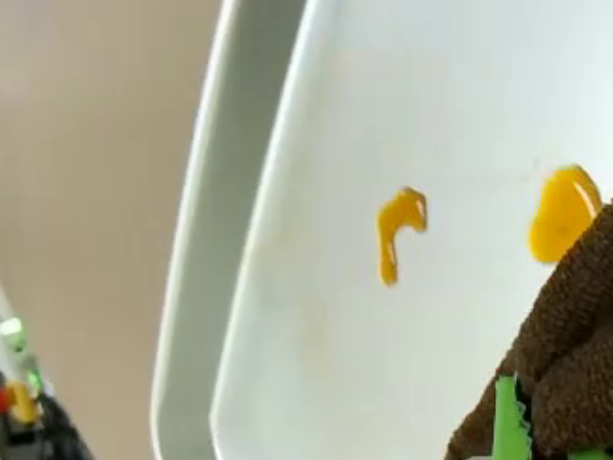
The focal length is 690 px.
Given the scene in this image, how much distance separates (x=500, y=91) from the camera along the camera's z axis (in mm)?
181

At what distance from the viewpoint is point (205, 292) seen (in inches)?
11.31

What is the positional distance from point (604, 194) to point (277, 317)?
147 mm

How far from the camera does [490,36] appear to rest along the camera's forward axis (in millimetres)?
181

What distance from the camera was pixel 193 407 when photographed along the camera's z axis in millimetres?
315

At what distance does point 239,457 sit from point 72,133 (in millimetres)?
228

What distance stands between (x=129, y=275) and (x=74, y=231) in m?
0.08

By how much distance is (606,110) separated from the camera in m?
0.16

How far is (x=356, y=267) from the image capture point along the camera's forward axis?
23.4 cm

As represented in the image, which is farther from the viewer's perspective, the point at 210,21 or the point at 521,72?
the point at 210,21

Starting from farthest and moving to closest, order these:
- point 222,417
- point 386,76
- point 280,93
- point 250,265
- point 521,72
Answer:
point 222,417 → point 250,265 → point 280,93 → point 386,76 → point 521,72

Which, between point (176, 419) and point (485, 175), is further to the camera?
point (176, 419)

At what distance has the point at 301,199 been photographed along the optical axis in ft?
0.83

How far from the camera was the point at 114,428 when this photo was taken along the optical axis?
0.43m

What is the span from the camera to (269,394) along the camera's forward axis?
0.28 m

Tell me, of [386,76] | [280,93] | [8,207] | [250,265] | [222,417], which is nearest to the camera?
[386,76]

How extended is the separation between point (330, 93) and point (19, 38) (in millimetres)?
367

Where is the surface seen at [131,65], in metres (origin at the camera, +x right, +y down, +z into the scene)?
(-0.093, -0.084, 0.346)

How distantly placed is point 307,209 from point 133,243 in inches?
5.83

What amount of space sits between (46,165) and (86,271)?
0.09m

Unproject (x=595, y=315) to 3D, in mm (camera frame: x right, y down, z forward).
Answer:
(50, 15, 113)

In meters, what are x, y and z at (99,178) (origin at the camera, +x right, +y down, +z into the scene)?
(-0.122, -0.029, 0.393)
